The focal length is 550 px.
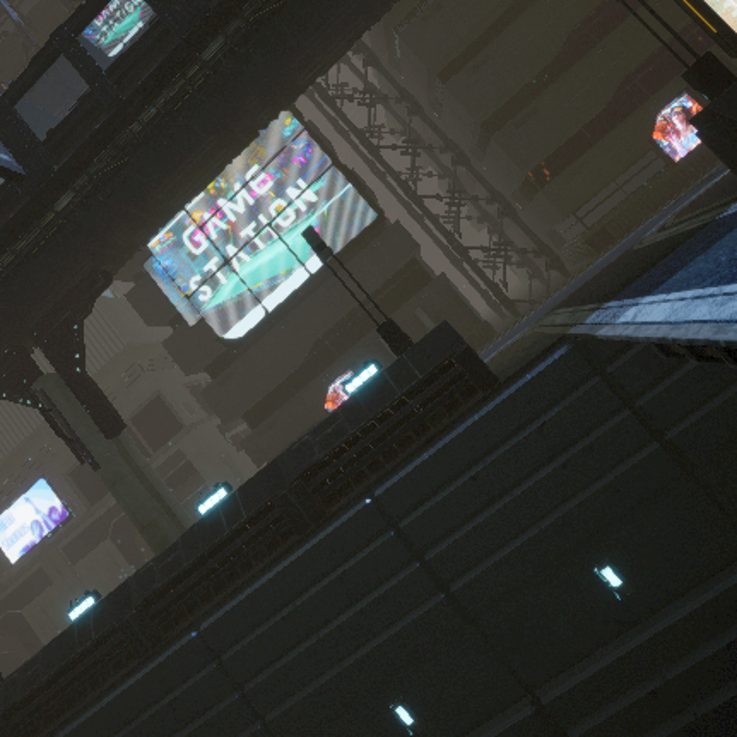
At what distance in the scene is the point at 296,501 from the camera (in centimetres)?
1435

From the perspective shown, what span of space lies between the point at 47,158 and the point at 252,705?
1600 centimetres

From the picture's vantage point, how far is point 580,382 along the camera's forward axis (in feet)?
42.5

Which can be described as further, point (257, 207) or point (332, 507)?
point (257, 207)

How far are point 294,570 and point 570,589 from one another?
6504mm

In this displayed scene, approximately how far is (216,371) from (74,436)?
376 inches

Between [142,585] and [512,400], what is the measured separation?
11395 millimetres

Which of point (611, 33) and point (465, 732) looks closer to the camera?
point (465, 732)

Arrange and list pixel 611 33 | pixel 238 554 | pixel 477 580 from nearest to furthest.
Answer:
pixel 477 580
pixel 238 554
pixel 611 33

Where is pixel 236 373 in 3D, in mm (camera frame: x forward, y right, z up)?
(24821, -6191, -201)

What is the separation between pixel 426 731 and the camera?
14.1 metres

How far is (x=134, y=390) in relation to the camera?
30.1m

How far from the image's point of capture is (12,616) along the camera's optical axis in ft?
105

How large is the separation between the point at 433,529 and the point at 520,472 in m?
2.44

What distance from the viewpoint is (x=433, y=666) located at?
1396cm

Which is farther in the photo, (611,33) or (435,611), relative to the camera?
(611,33)

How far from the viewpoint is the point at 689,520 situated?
13.1m

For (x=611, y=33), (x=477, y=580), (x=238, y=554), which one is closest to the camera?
(x=477, y=580)

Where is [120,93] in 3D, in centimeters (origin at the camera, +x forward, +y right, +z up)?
(1410, -687, 761)

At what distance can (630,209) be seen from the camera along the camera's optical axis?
74.1 ft

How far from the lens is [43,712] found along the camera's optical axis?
1564 centimetres

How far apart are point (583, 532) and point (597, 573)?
3.52 feet

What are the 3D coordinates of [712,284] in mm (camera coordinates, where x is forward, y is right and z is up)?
(8415, 4893, 1238)
